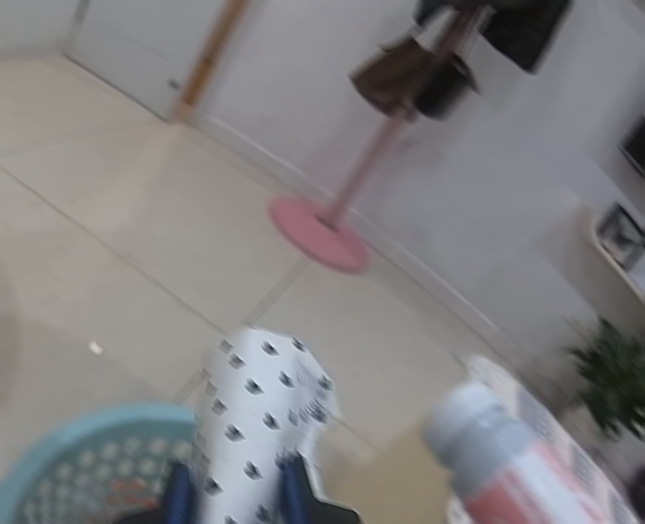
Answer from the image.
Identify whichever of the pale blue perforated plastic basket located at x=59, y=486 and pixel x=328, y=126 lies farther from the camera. Looks like pixel x=328, y=126.
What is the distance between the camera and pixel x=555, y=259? It's roughly 1.58 m from the lens.
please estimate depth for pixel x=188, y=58 I'd estimate 1.61 m.
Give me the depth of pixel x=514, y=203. It's roughly 1.57 m from the lens.
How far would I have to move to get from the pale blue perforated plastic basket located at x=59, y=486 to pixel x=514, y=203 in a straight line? Roughly 1.62 m in a straight line.
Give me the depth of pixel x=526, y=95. 1.43 m from the camera.
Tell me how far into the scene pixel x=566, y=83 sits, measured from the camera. About 1.37 m.
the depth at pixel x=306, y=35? That's 1.56 m.
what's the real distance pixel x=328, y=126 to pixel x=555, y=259 My estimate is 0.95 m.
